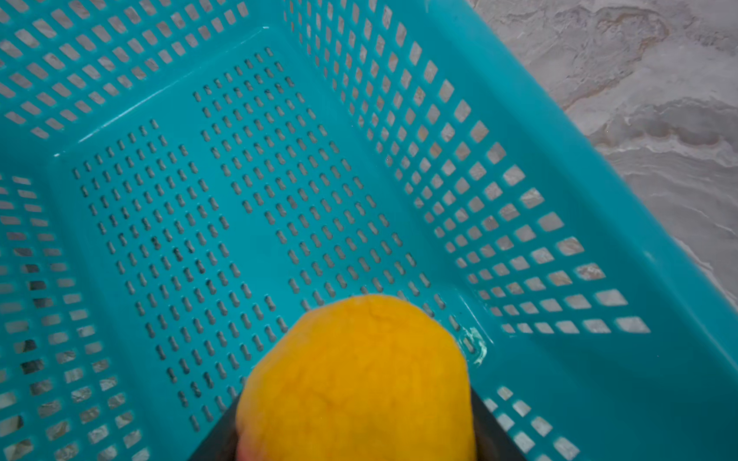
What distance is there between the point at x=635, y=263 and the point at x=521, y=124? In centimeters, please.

5.8 centimeters

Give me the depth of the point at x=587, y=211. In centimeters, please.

10.7 centimeters

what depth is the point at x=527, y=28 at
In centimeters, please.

23.7 centimeters

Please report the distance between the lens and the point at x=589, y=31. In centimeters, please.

23.9 centimeters

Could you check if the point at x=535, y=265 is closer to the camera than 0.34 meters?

yes

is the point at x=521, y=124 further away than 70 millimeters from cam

yes

